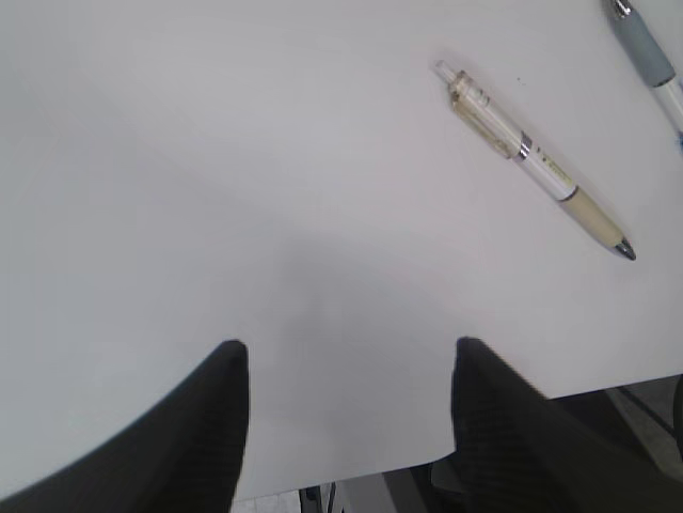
In the gripper's forward direction, the gap from the tips to the blue pen at column 638, row 43 measures 18.4 cm.
Measured against the claw, the blue pen at column 638, row 43 lies right.
Viewed through the wrist-mounted camera, the beige-grip pen at column 473, row 104 is displaced vertically from the gripper's boresight by 4.1 cm up.
